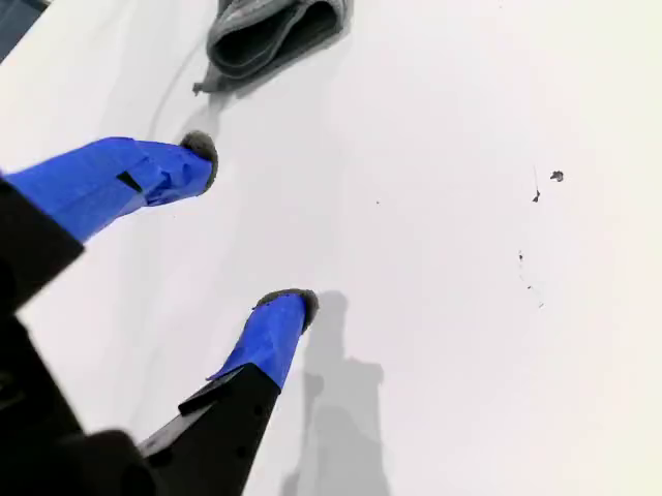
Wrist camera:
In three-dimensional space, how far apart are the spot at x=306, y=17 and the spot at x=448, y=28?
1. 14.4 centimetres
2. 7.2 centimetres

2.

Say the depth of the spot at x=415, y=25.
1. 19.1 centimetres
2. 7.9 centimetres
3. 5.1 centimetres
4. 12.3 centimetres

1.

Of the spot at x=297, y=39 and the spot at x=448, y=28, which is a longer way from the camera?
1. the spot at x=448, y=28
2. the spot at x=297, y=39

2.

